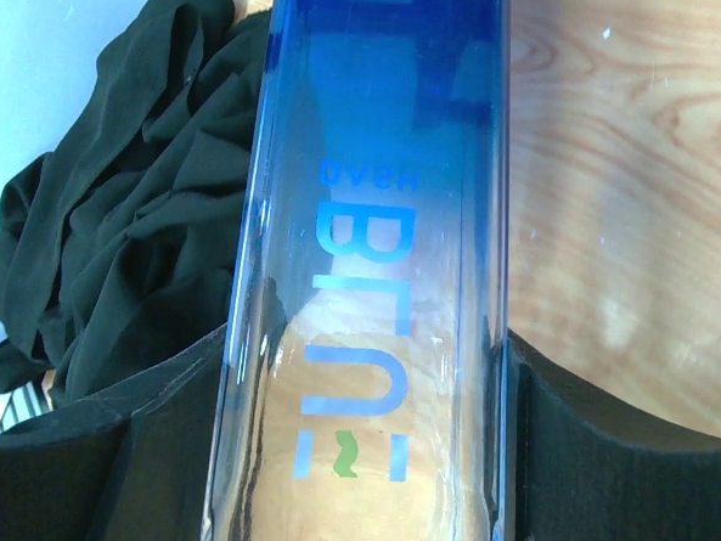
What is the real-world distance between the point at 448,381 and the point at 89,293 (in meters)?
0.25

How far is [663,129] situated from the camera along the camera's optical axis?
166 mm

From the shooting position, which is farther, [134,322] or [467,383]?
[134,322]

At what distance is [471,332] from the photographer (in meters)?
0.10

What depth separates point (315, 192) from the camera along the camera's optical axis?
0.11 meters

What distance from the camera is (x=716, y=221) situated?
151mm

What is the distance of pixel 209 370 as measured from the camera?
110mm

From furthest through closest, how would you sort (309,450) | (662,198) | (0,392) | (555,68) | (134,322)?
1. (0,392)
2. (134,322)
3. (555,68)
4. (662,198)
5. (309,450)

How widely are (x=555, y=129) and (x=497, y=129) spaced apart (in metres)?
0.09

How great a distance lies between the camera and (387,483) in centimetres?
9.7

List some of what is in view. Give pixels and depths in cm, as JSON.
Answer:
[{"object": "bottle", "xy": [379, 281], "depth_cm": 10.6}]

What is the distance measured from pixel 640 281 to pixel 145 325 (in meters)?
0.21

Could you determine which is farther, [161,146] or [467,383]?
[161,146]

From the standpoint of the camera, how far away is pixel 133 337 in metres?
0.24

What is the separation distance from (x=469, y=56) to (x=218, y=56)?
248 mm

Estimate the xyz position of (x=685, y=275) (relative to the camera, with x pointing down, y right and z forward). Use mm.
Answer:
(1, 99, 154)

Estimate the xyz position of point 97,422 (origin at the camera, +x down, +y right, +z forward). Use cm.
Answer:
(2.2, -3.9, 7.9)

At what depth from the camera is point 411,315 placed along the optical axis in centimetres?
10.5
